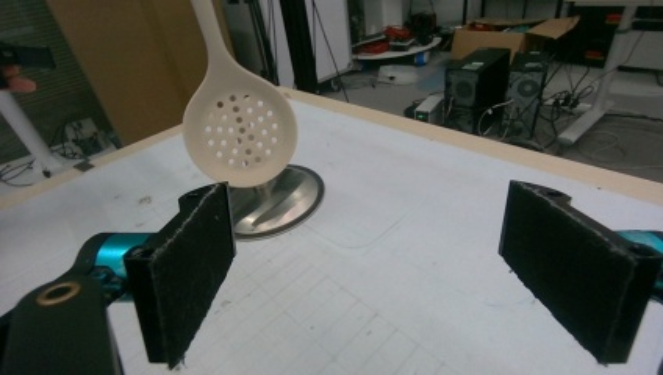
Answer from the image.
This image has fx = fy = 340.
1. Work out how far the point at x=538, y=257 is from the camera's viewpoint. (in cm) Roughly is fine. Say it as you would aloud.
Eight centimetres
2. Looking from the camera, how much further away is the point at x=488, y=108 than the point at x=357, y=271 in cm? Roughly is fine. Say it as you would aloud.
One hundred forty-two centimetres
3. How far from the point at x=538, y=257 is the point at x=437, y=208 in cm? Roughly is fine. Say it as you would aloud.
Twenty-eight centimetres
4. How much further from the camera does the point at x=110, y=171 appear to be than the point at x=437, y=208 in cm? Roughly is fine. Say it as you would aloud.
Nineteen centimetres
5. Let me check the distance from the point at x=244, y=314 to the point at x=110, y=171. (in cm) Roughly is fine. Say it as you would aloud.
Forty-one centimetres
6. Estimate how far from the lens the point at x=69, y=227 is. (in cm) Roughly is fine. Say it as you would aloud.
Forty-three centimetres
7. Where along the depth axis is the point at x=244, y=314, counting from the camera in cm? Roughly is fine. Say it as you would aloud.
Twenty-eight centimetres
